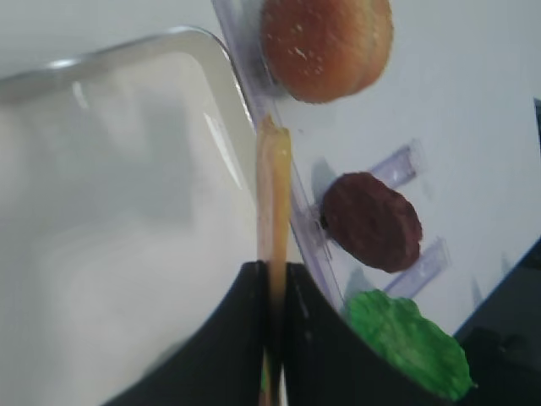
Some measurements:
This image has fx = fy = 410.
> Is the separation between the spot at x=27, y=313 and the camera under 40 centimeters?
Yes.
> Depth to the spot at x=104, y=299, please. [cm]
26.8
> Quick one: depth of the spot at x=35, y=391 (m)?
0.248
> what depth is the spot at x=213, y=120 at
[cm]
30.1
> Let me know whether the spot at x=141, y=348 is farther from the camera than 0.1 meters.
Yes.
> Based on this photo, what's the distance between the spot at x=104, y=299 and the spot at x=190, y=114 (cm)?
13.5
